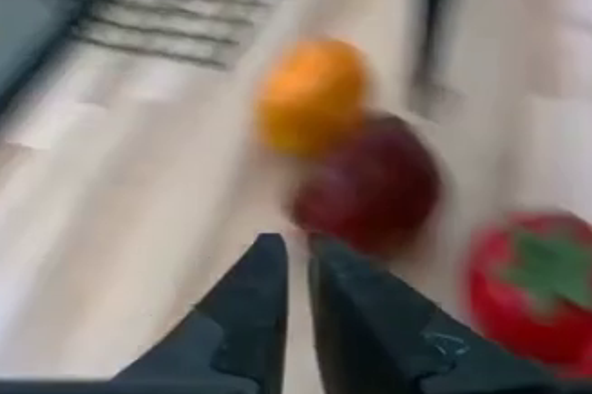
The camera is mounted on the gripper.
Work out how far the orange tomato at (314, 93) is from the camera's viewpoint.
36.4 cm
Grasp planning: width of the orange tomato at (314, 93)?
7.0 cm
